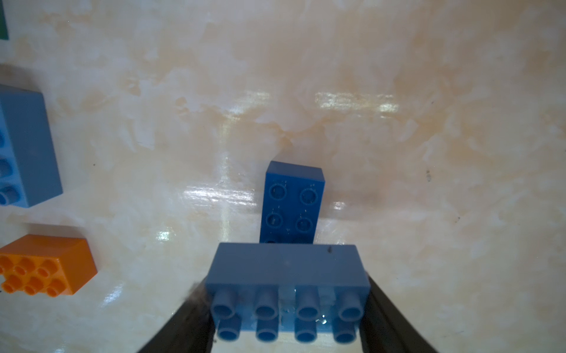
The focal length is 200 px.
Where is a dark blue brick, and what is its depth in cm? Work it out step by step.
Location: (301, 286)
Opposite edges: (207, 290), (368, 294)
Apparent size = √((368 - 207)² + (294 - 290)²) = 161 px
Actual size ≈ 5.7 cm
Distance from the camera = focal length · actual size / apparent size = 200 · 5.7 / 161 = 7.1 cm
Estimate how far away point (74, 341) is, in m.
0.189
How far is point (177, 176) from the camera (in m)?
0.130
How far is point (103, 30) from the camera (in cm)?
10.7
